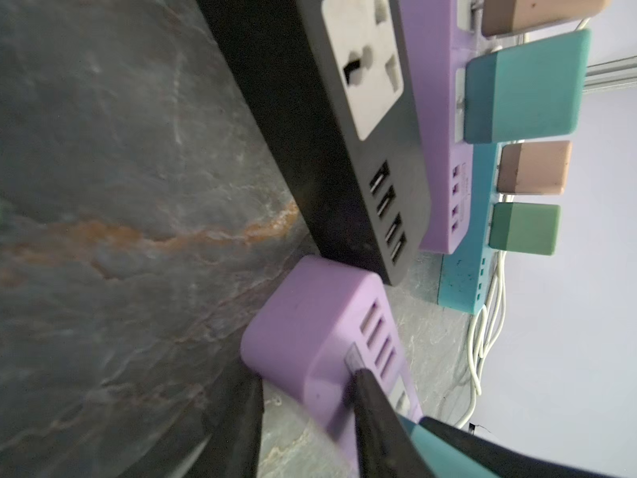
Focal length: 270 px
Give me the side offset to the mint-green block near x=525, y=82, measured from the fingertips.
Taken left-right from the claw, the mint-green block near x=525, y=82 is located 10.9 centimetres to the right.
To center the gripper's aim on the mint-green block near x=525, y=82, which vertical direction in the camera picture?
In the gripper's camera frame, the direction toward the mint-green block near x=525, y=82 is up.
In the approach direction, what's the distance between the fingertips and the mint-green block near x=525, y=82?
Depth-wise, along the approach, the mint-green block near x=525, y=82 lies in front of the fingers by 8.2 centimetres.
